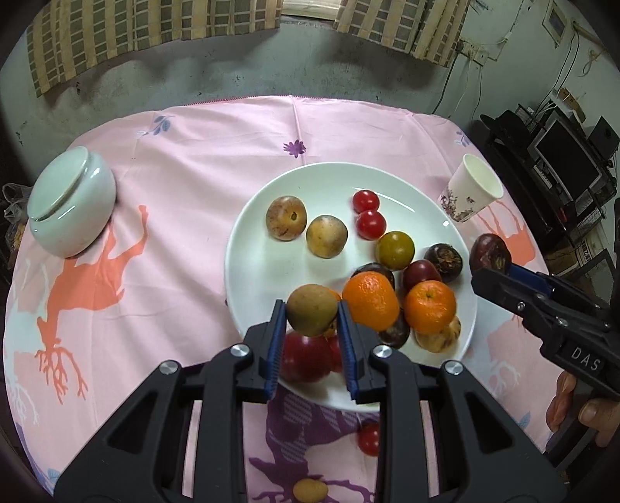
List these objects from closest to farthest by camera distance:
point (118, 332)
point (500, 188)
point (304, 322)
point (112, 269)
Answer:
point (304, 322), point (118, 332), point (112, 269), point (500, 188)

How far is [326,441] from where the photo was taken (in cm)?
15.1

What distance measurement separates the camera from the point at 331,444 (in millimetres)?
150

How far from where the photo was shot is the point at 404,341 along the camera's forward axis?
183 millimetres

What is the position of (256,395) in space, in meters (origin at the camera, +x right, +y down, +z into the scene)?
(-0.017, 0.048, 0.065)

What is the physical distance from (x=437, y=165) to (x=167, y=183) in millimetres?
403

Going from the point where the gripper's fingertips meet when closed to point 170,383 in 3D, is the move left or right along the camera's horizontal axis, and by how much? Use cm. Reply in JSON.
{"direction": "left", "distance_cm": 4.4}

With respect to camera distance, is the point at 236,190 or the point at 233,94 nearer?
the point at 236,190

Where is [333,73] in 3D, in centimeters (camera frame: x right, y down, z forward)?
(8.7, -64.7, 71.9)

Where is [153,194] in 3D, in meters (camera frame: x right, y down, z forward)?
(-0.185, -0.062, 0.234)

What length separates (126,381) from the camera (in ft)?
0.46

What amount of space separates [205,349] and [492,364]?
315 mm

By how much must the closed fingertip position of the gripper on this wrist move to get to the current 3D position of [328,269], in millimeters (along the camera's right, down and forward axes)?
(18, -13, 99)

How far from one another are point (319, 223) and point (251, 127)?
0.20 m

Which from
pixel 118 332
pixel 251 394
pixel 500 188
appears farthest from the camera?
pixel 500 188

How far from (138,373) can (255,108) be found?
1.297ft

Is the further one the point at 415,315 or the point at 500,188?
the point at 500,188

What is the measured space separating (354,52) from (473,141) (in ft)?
2.74

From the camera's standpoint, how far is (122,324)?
0.540ft

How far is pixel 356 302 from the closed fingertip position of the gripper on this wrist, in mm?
45

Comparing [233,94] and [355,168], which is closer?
[355,168]

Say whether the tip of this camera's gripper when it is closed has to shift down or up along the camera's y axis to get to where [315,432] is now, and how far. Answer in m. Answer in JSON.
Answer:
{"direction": "down", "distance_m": 0.121}

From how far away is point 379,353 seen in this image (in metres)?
0.08

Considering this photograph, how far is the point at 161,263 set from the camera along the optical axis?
202mm

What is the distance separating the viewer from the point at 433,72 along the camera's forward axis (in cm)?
70.9

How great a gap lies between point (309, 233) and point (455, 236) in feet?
0.57

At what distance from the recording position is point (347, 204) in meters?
0.27
